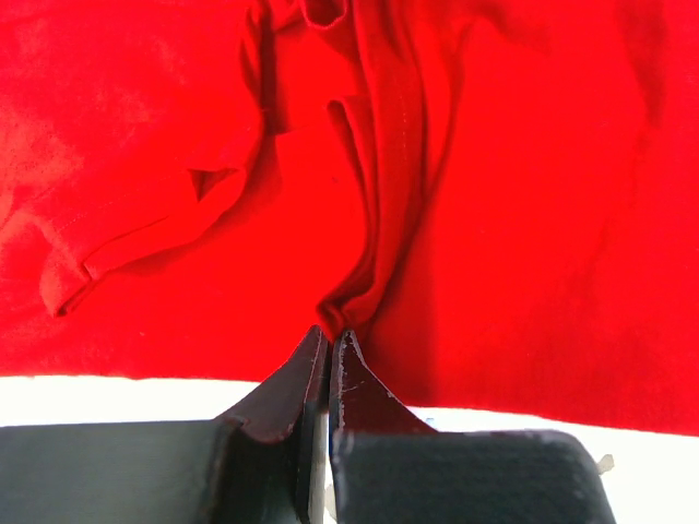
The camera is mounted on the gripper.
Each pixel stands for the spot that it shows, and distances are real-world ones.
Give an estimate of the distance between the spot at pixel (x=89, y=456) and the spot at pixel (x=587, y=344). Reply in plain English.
The distance is about 149 mm.
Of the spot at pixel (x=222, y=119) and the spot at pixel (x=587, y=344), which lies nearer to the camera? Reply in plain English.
Pretty sure it's the spot at pixel (x=587, y=344).
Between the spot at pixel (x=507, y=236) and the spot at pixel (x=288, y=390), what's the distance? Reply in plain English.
~99 mm
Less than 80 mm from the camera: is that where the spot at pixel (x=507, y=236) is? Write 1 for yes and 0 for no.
0
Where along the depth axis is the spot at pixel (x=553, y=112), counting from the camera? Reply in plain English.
Around 147 mm.
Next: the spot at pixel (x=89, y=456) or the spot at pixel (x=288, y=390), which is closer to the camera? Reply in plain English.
the spot at pixel (x=89, y=456)
